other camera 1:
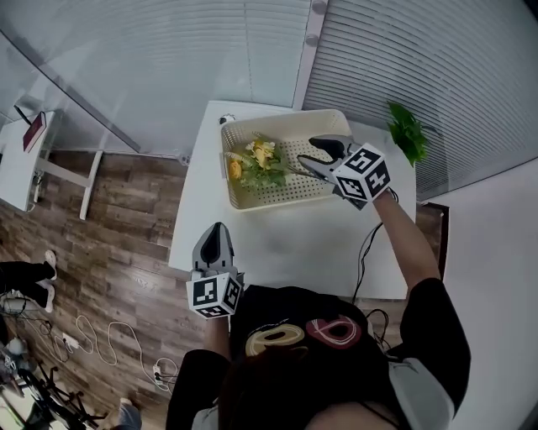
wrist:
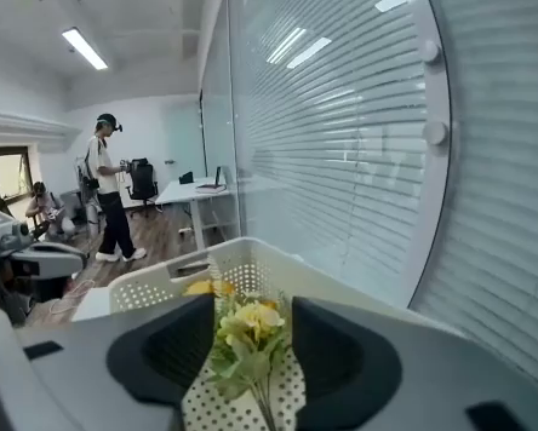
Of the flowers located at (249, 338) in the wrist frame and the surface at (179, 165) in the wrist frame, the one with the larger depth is the surface at (179, 165) in the wrist frame.
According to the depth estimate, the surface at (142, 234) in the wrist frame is 8 feet from the camera.
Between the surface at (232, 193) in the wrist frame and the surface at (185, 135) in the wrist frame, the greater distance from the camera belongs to the surface at (185, 135) in the wrist frame.
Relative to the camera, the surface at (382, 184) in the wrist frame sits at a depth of 1 foot.
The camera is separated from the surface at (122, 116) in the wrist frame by 9 feet.
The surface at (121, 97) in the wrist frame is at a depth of 9 feet.
